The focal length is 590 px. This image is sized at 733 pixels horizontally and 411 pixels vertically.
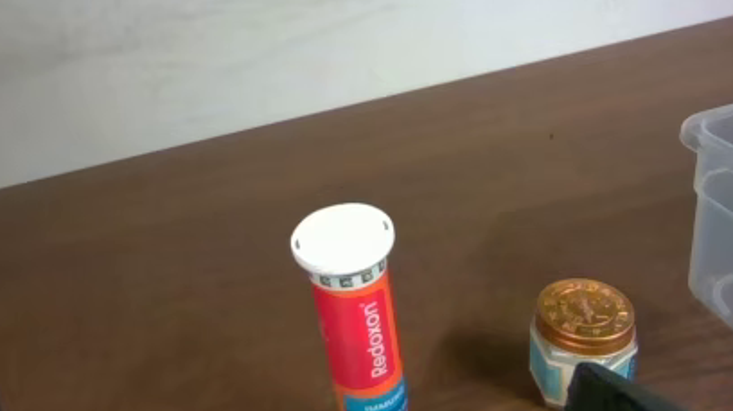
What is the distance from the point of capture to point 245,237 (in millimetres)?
441

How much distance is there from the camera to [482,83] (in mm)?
629

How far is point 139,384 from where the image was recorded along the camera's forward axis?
327 mm

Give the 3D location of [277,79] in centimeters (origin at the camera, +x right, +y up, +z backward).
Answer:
(-9.3, 13.0, -59.3)

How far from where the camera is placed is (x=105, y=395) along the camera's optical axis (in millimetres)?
323

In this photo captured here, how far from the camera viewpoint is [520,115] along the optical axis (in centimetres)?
55.1

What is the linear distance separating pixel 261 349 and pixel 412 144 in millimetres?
257

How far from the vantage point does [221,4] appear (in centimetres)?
54.2

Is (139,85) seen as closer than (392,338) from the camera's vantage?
No

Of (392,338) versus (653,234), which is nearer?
(392,338)

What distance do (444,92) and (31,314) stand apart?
0.439 m

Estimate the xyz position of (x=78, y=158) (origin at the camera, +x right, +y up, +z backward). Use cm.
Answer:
(-30.6, 4.9, -58.3)

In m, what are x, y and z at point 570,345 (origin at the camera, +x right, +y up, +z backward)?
(0.083, -0.058, -0.256)

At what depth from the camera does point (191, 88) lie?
575 mm

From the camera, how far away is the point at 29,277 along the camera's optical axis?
0.433 meters

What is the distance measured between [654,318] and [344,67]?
383 millimetres

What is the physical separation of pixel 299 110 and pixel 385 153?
0.450 ft

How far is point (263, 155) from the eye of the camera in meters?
0.557

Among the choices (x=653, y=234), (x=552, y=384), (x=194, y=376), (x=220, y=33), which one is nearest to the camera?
(x=552, y=384)

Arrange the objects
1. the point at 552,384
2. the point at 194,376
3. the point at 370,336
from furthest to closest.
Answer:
the point at 194,376, the point at 552,384, the point at 370,336

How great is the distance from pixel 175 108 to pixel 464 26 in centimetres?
31.0

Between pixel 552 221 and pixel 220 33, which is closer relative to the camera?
pixel 552 221

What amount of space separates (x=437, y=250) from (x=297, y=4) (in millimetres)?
299
